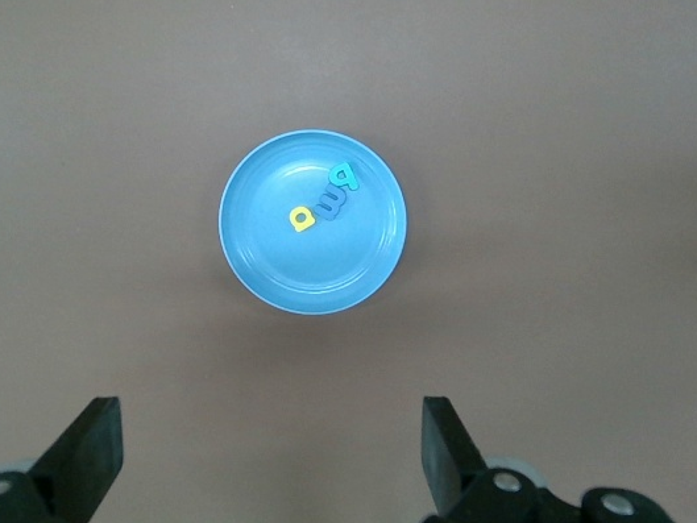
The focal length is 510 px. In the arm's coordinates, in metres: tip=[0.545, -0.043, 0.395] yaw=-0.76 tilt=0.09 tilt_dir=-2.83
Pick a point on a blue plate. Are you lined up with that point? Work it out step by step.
Blue plate: at (311, 206)
Spot straight below the gripper: (311, 212)
Error right in the image ~ -0.001 m
Error up in the image ~ 0.006 m
Image right, in the arm's axes = (cos(yaw), sin(yaw)) = (cos(-0.76), sin(-0.76)) = (0.725, -0.689)
Image up, in the arm's axes = (-sin(yaw), cos(yaw)) = (0.689, 0.725)
Move = error right * image right + error up * image up = -0.001 * (0.725, -0.689) + 0.006 * (0.689, 0.725) = (0.003, 0.005) m
Goal = tip + move = (0.545, -0.043) + (0.003, 0.005) = (0.548, -0.038) m
Distance to move = sqrt(0.003**2 + 0.005**2) = 0.006 m
Lined up (within 0.02 m)? 0.006 < 0.02, so yes
